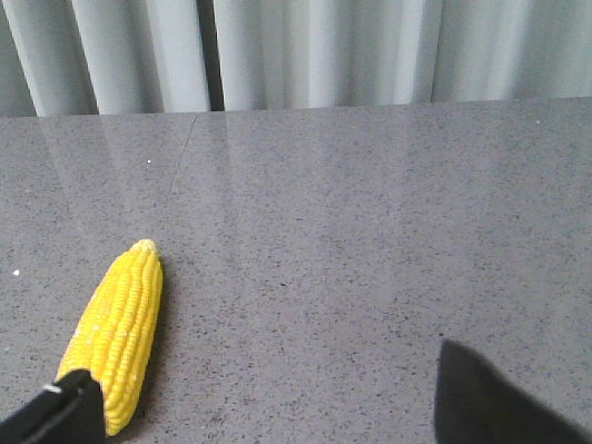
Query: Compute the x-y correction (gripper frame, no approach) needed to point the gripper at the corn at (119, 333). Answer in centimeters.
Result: 9 to the left, then 10 down
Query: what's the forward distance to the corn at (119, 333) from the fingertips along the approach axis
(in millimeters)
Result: 208
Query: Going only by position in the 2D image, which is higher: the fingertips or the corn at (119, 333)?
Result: the corn at (119, 333)
